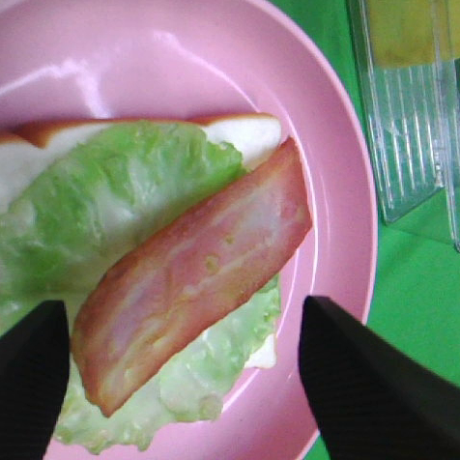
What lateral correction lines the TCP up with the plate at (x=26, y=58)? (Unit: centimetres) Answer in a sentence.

Lining my fingers up with the plate at (x=26, y=58) takes a sideways move of 4.6 cm left.

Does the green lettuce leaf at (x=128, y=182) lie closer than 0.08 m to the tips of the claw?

yes

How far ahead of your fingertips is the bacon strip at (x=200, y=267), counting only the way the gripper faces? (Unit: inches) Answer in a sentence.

Projected onto the approach axis, the distance from the fingertips to the bacon strip at (x=200, y=267) comes to 1.7 in.

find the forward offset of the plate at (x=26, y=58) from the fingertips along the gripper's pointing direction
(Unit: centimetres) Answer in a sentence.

Along the gripper's pointing direction, the plate at (x=26, y=58) lies ahead of the fingertips by 5.1 cm.

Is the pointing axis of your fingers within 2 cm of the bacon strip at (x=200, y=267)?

yes

